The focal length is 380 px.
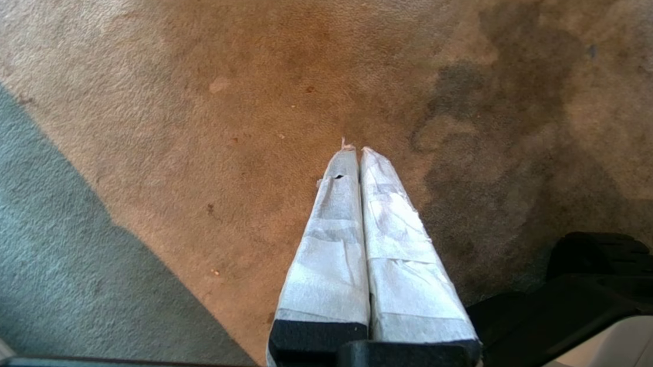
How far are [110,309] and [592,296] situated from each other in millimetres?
614

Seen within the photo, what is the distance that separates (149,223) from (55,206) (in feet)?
0.467

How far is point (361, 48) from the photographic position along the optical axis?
1.642 ft

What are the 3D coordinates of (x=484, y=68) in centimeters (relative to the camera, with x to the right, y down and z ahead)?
(20.8, -15.2, 50.2)

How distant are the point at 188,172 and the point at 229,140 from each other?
2.97 inches

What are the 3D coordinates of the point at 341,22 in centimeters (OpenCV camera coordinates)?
(2.0, -21.1, 49.5)

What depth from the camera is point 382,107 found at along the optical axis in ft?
1.682

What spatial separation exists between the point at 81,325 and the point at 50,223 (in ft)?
0.540

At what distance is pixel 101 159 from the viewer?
0.530 m

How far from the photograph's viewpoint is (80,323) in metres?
0.575

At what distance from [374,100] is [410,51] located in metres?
0.080

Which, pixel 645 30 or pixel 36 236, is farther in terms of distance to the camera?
pixel 36 236

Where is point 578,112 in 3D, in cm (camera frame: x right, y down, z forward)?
(33.7, -9.5, 50.9)

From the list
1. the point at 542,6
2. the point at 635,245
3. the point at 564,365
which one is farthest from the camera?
the point at 542,6

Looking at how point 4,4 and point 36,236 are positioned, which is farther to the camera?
point 36,236

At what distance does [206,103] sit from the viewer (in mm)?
515

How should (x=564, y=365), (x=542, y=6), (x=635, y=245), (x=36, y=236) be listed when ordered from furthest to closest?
(x=36, y=236) → (x=542, y=6) → (x=635, y=245) → (x=564, y=365)

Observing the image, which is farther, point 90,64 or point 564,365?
point 90,64

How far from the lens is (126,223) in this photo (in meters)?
0.545

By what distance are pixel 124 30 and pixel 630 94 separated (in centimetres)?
68.0

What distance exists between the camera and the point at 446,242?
0.543 m

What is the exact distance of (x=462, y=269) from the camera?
1.804ft

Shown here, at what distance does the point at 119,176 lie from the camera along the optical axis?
1.750ft
